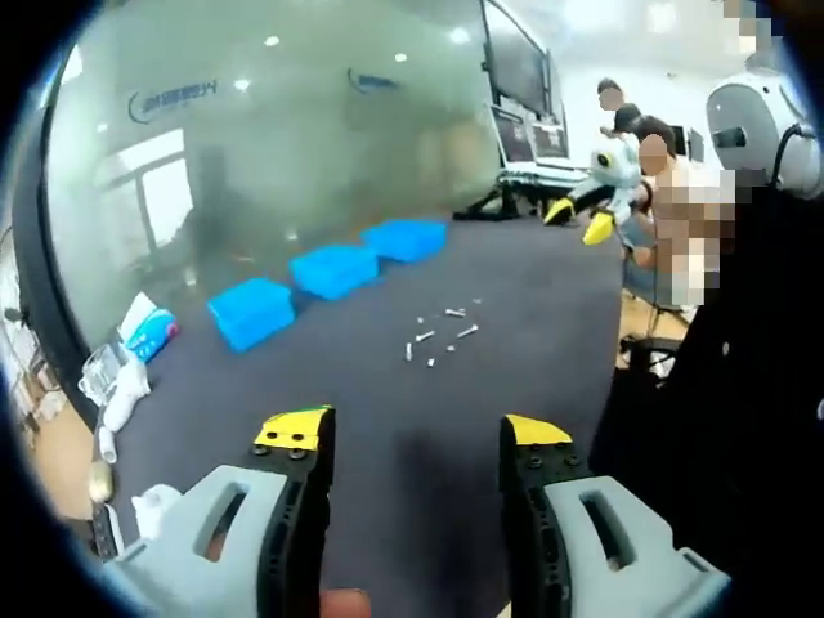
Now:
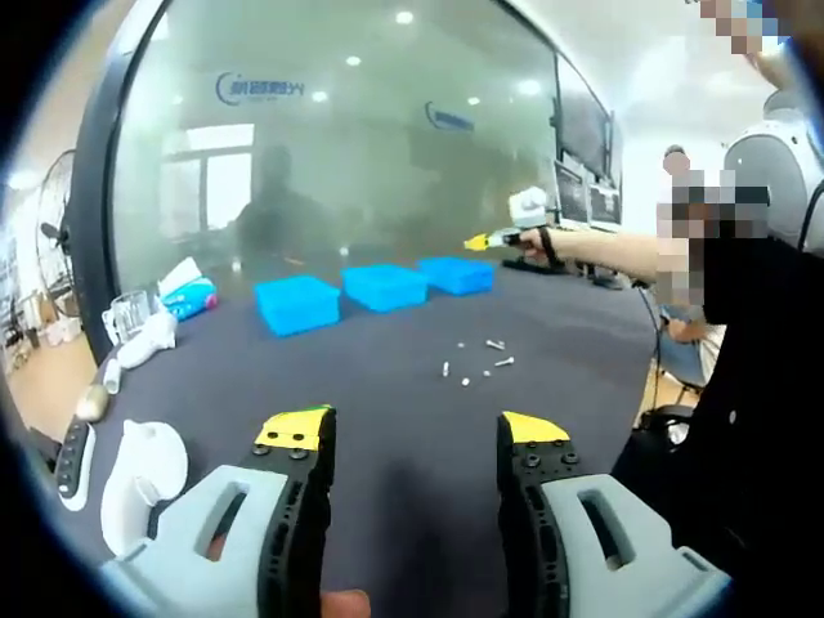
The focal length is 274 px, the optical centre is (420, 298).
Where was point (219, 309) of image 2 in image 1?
[181, 337]
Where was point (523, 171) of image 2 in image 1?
[459, 121]
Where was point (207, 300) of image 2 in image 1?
[168, 331]
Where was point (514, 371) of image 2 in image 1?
[480, 341]
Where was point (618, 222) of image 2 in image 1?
[566, 155]
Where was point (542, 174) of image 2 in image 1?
[480, 120]
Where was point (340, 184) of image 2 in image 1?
[272, 172]
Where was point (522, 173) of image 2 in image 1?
[458, 122]
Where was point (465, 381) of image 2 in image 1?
[431, 362]
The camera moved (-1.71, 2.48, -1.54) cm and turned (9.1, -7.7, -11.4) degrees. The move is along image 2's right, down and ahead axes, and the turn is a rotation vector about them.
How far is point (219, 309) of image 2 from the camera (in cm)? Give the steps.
In image 1: (181, 337)
Lens distortion: too large to triangulate
Depth ≈ 46.7 cm
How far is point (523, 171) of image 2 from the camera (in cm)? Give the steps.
In image 1: (459, 121)
Lens distortion: too large to triangulate
Depth ≈ 111.7 cm
